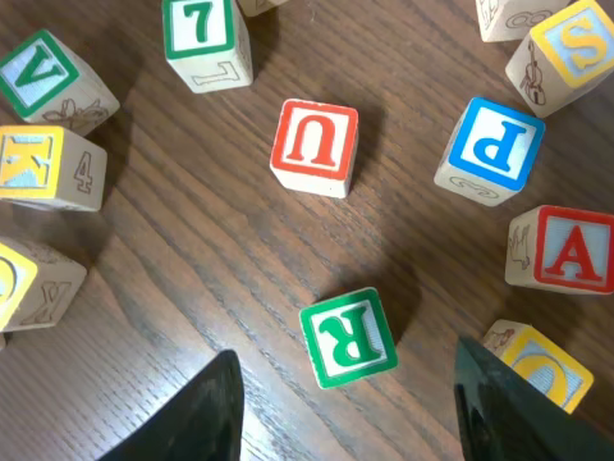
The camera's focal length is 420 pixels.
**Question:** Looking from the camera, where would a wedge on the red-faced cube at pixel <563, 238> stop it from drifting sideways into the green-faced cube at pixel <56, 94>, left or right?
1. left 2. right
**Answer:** 1

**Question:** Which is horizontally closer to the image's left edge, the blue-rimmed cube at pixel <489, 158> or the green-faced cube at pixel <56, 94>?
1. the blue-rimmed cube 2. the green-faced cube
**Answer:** 2

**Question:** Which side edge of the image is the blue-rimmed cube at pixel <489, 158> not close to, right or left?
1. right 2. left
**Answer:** 2

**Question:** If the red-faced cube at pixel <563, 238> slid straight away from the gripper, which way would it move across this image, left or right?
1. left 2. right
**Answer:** 2

